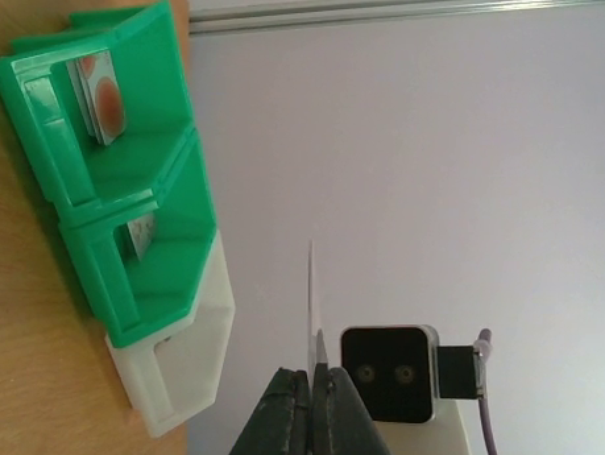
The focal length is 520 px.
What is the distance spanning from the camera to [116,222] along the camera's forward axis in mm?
380

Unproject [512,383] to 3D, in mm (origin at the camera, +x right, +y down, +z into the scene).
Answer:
(277, 205, 681)

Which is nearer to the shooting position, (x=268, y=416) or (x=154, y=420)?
(x=268, y=416)

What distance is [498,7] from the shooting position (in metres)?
0.764

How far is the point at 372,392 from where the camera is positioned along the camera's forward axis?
0.228 m

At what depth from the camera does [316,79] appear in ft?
2.555

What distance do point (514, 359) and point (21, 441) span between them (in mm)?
580

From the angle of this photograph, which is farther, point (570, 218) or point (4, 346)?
point (570, 218)

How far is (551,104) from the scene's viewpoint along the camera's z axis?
29.00 inches

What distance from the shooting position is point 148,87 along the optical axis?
47.7cm

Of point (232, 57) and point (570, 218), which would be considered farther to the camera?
point (232, 57)

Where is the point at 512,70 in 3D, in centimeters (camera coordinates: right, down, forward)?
(31.0, -23.2, 75.0)

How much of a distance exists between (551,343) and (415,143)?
0.330 m

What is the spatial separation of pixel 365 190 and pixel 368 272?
0.117 metres

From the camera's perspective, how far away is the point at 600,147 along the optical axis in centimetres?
71.9

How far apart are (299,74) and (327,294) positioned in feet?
1.098

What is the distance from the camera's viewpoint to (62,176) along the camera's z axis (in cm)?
34.7

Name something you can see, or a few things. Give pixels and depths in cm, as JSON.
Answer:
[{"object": "green tray", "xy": [173, 48], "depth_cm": 45.6}]
